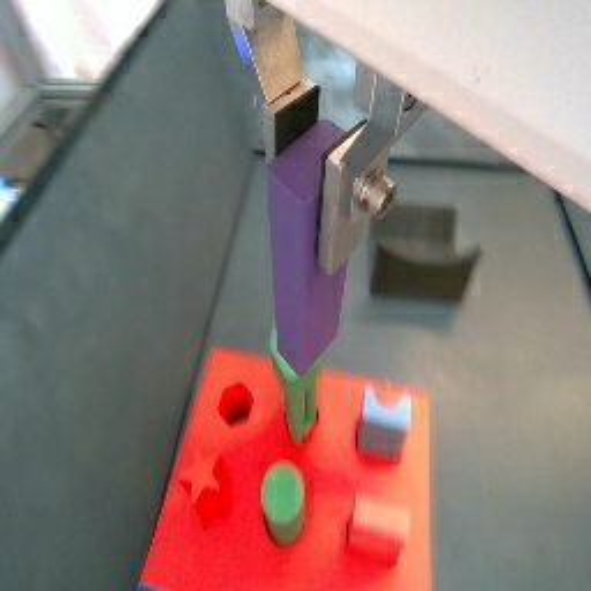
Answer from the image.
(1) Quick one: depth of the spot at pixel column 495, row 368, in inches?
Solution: Looks like 16.8 in.
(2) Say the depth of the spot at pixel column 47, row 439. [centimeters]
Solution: Approximately 30.9 cm.
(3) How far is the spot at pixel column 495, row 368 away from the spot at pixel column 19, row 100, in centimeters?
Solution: 103.3 cm or so.
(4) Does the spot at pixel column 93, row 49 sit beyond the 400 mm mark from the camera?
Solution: yes
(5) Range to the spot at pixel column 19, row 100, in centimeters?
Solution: 82.3 cm, roughly.
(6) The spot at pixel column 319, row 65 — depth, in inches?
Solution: Its depth is about 24.1 in.
